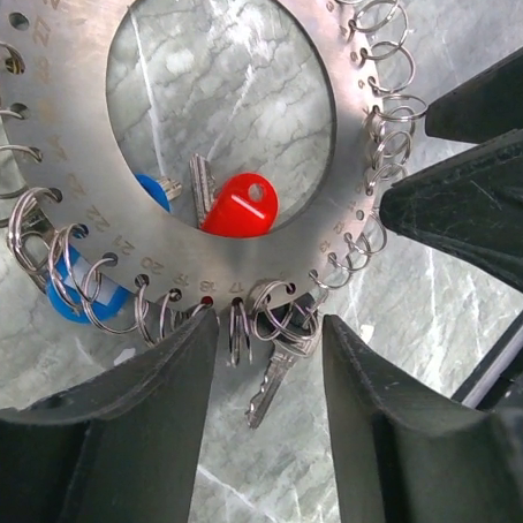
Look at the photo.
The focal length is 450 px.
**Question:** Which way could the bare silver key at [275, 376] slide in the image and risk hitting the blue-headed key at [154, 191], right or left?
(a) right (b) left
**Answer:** b

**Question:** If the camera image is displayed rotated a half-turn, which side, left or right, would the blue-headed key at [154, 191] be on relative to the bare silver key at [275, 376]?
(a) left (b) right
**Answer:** b

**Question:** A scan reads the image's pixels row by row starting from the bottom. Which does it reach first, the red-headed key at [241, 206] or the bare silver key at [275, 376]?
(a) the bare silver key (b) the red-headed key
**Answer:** a

